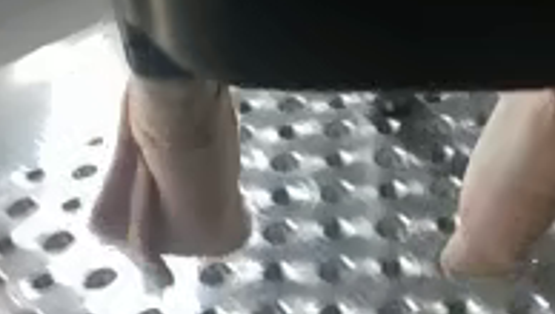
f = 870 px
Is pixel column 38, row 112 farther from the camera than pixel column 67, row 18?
no
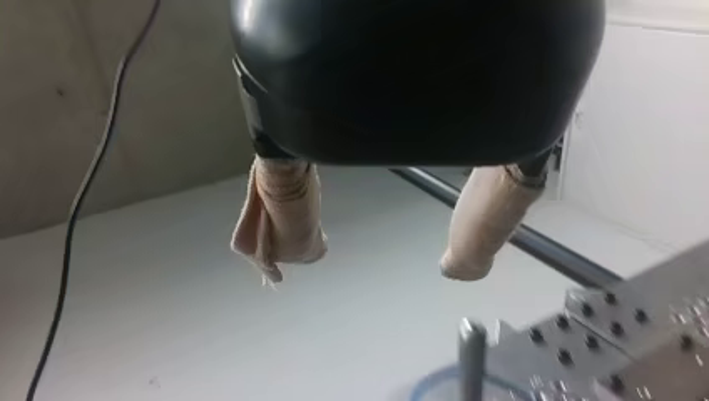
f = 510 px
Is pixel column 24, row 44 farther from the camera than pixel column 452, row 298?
yes
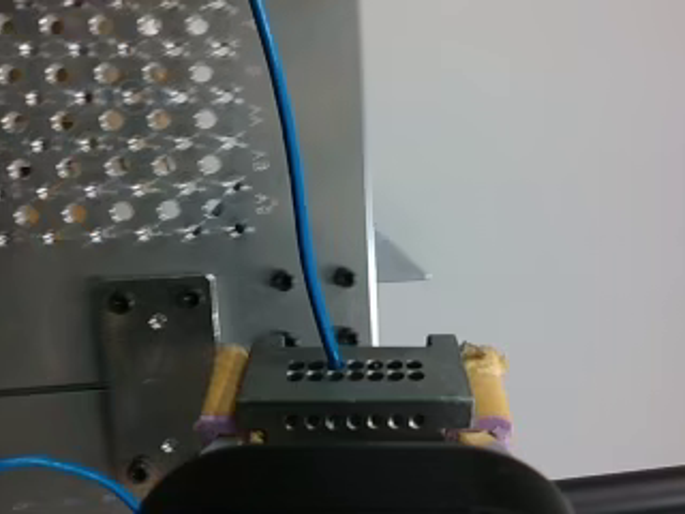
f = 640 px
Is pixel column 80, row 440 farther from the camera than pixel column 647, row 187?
no
